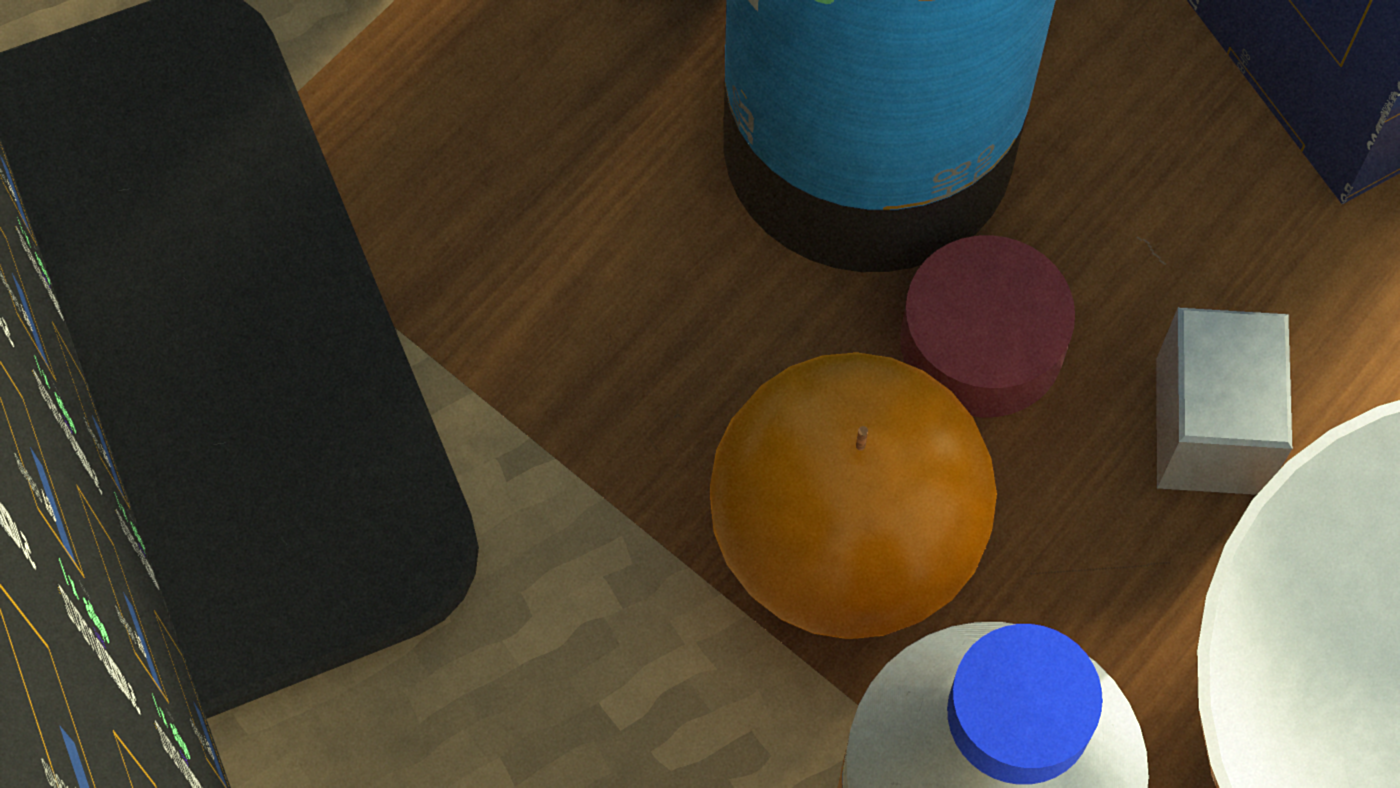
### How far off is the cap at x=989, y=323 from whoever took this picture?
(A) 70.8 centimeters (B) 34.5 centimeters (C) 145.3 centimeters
(A) 70.8 centimeters

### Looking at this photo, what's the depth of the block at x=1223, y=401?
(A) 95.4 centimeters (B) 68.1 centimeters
(B) 68.1 centimeters

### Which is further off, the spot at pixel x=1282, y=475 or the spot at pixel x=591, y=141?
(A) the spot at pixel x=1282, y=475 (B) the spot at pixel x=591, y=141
(B) the spot at pixel x=591, y=141

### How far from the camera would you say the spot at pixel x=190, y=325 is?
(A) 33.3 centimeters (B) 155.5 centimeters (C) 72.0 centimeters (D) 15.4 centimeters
(C) 72.0 centimeters

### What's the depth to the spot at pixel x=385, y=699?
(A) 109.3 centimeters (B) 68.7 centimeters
(B) 68.7 centimeters

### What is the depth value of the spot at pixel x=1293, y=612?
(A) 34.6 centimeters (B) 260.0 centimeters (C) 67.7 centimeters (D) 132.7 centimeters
(C) 67.7 centimeters

